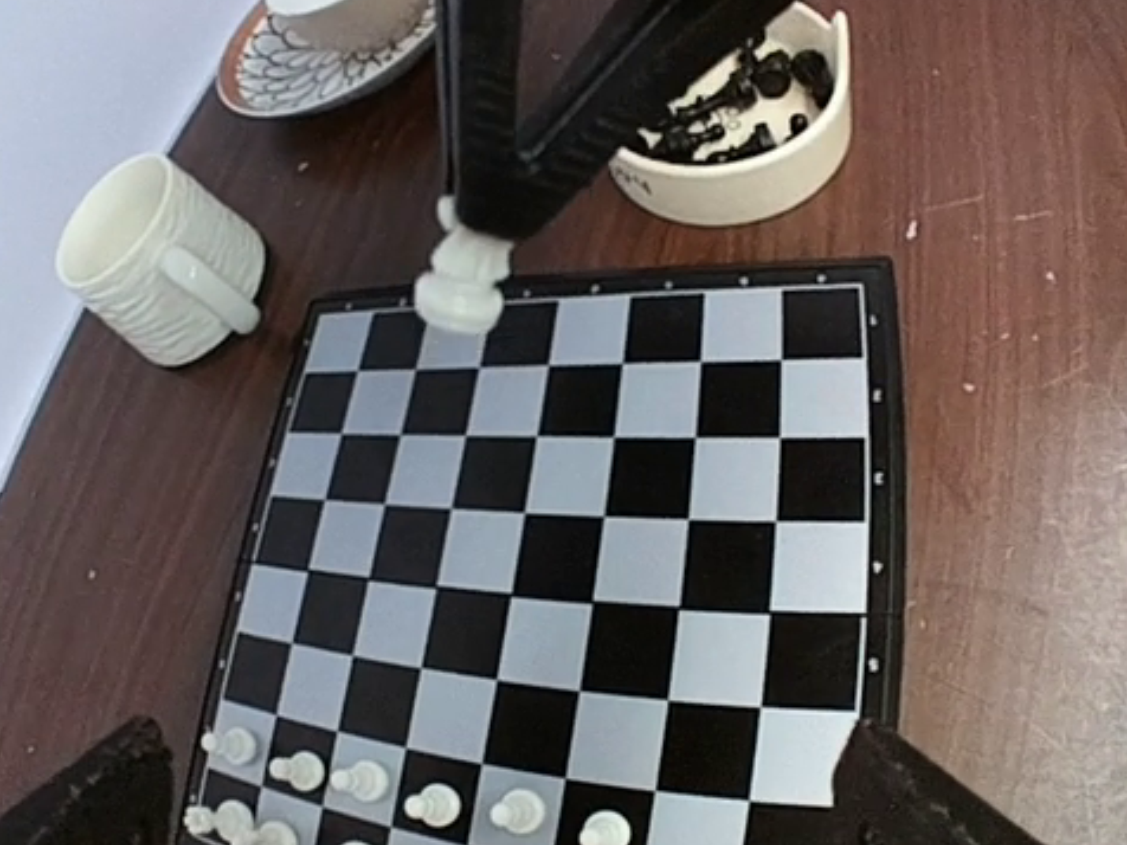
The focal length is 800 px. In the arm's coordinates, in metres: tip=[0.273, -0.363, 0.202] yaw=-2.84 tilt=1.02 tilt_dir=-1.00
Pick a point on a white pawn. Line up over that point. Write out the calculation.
White pawn: pixel (436, 803)
Spot straight below the gripper: (713, 780)
Offset right in the picture ≈ -0.097 m
Offset up in the picture ≈ -0.005 m
Picture right, in the arm's axes = (cos(yaw), sin(yaw)) = (cos(-2.84), sin(-2.84)) = (-0.955, -0.297)
Picture up, in the arm's axes = (-sin(yaw), cos(yaw)) = (0.297, -0.955)
Move = offset right × picture right + offset up × picture up = -0.097 × (-0.955, -0.297) + (-0.005) × (0.297, -0.955) = (0.091, 0.034) m
Target = tip + move = (0.273, -0.363) + (0.091, 0.034) = (0.364, -0.329) m
Distance to move = √(0.091² + 0.034²) = 0.097 m
Lined up before moving (within 0.02 m)? 0.097 ≥ 0.02, so no
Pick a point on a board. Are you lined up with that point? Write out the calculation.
Board: pixel (574, 555)
Spot straight below the gripper: (713, 780)
Offset right in the picture ≈ -0.046 m
Offset up in the picture ≈ 0.085 m
Picture right, in the arm's axes = (cos(yaw), sin(yaw)) = (cos(-2.84), sin(-2.84)) = (-0.955, -0.297)
Picture up, in the arm's axes = (-sin(yaw), cos(yaw)) = (0.297, -0.955)
Move = offset right × picture right + offset up × picture up = -0.046 × (-0.955, -0.297) + 0.085 × (0.297, -0.955) = (0.069, -0.068) m
Target = tip + move = (0.273, -0.363) + (0.069, -0.068) = (0.342, -0.431) m
Distance to move = √(0.069² + (-0.068)²) = 0.097 m
Lined up (within 0.02 m)? 0.097 ≥ 0.02, so no
